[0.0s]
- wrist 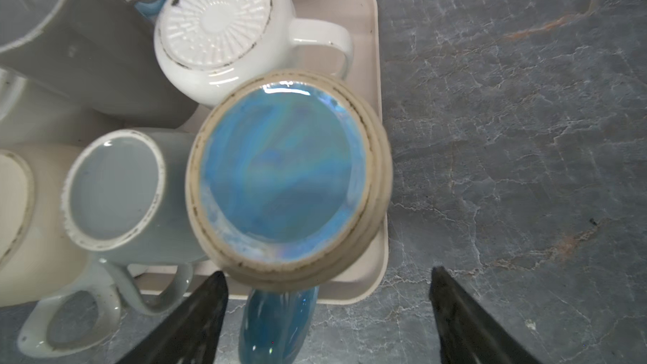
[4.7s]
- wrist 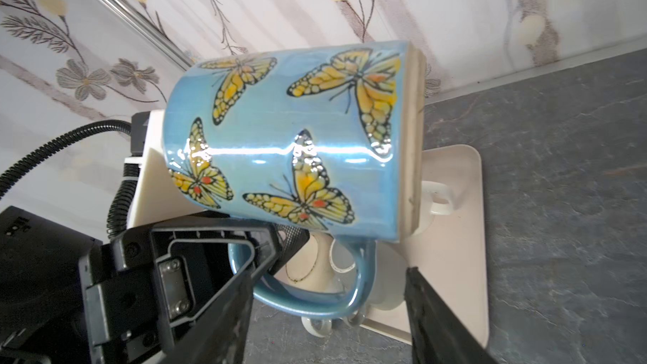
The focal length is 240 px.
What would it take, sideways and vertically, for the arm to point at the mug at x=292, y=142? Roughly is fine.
0 inches left, 2 inches up
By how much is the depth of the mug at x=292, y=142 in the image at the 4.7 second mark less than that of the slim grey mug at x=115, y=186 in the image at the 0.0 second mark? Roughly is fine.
1 inch
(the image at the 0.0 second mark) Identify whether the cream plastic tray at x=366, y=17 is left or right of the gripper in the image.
Right
